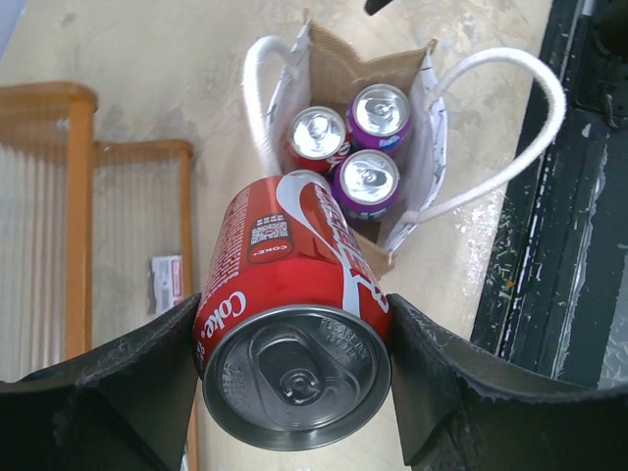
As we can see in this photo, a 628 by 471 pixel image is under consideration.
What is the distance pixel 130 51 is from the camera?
20.34 inches

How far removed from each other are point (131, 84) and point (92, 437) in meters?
0.549

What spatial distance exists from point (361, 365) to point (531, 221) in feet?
1.433

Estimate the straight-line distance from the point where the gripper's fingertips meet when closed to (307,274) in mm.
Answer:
43

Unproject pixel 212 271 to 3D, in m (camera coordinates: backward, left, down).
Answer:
(-0.133, 0.037, 0.011)

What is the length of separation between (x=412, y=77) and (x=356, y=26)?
19.8 centimetres

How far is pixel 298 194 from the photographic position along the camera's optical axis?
0.161 m

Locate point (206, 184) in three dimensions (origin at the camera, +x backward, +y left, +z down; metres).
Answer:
(-0.487, 0.144, -0.069)

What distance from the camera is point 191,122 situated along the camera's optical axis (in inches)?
19.66

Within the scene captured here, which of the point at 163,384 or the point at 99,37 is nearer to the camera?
the point at 163,384

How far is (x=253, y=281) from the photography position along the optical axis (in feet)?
0.355

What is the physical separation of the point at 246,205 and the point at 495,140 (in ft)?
1.390

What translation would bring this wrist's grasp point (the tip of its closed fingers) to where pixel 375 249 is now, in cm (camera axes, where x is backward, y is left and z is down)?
(-16.7, -5.5, -1.6)

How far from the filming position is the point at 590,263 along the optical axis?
449mm

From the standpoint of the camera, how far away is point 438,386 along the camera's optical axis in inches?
3.11

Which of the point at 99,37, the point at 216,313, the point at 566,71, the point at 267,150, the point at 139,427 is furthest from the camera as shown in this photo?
the point at 99,37

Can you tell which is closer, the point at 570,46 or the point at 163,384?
the point at 163,384

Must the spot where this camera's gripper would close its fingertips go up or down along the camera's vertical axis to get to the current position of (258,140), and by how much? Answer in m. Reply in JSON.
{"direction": "up", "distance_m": 0.086}

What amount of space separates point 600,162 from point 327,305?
0.511 metres

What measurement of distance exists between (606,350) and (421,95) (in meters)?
0.361

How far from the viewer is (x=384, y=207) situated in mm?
367

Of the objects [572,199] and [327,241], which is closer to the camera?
[327,241]

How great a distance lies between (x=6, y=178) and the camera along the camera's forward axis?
1.388ft

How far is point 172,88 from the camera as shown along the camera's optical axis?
19.96 inches

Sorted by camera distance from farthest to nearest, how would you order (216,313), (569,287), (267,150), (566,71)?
1. (566,71)
2. (569,287)
3. (267,150)
4. (216,313)

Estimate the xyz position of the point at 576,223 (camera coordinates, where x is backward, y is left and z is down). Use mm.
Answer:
(-458, -312, -19)

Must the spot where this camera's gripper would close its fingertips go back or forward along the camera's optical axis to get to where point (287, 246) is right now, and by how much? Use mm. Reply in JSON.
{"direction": "back", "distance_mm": 30}
